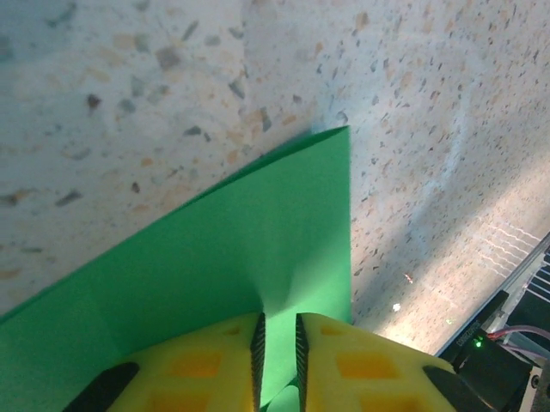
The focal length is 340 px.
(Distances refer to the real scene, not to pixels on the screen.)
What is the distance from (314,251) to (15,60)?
0.244 ft

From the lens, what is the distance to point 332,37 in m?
0.063

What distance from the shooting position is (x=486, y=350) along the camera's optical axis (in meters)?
0.368

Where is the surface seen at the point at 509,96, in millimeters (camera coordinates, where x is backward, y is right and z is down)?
(-133, 94, -44)

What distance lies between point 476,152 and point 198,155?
12.9 centimetres

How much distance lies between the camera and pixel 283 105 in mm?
63

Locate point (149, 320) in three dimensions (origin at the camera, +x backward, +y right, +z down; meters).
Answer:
(-0.066, -0.025, 0.023)

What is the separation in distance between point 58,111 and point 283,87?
36 millimetres

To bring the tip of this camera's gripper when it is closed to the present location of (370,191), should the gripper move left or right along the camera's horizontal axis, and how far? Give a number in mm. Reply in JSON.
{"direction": "right", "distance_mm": 27}

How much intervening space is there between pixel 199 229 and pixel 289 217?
23 mm

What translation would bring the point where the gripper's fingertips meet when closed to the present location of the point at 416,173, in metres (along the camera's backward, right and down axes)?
(-0.020, 0.047, -0.045)

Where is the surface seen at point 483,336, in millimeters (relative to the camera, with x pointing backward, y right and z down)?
(-386, 243, 153)

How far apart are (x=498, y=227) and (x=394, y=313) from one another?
4.87 inches

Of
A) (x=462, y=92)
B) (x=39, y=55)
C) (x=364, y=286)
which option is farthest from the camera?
(x=364, y=286)

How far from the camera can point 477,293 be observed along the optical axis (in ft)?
1.059

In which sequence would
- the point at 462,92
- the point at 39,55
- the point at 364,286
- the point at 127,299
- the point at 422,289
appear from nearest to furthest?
the point at 39,55 → the point at 127,299 → the point at 462,92 → the point at 364,286 → the point at 422,289

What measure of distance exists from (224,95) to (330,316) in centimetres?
9.2

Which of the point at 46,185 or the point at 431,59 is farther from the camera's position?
the point at 431,59

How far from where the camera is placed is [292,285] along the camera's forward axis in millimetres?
93

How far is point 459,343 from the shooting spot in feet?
1.221

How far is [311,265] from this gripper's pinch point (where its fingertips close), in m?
0.020

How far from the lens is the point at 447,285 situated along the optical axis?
22.5 cm

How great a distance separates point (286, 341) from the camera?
108 mm

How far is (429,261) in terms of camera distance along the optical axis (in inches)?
6.73

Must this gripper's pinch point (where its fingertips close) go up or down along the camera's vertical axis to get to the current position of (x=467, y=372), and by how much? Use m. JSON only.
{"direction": "down", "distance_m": 0.153}

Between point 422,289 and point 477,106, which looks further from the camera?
point 422,289

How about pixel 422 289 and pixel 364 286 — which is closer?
pixel 364 286
